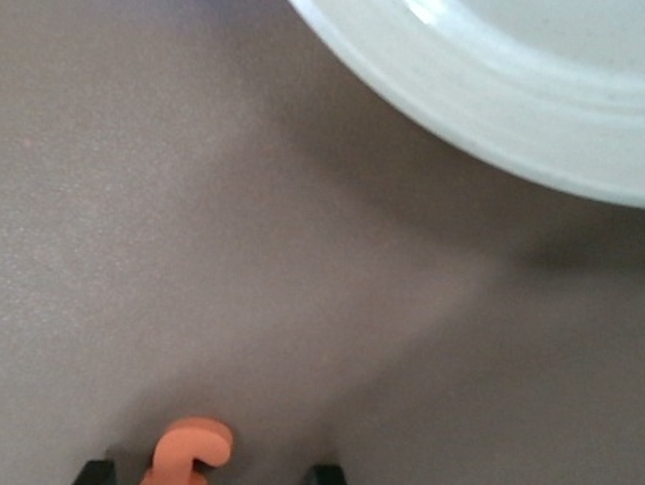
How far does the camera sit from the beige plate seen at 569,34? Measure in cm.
13.7 cm
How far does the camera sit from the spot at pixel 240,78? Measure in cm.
14.1 cm
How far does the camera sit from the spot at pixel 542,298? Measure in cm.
14.6 cm
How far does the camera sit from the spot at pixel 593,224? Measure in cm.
14.5 cm
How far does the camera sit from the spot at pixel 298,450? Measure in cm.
14.9 cm
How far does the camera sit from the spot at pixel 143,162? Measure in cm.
14.2 cm
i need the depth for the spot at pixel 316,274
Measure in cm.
14.5 cm
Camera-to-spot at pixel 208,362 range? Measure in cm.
14.7 cm
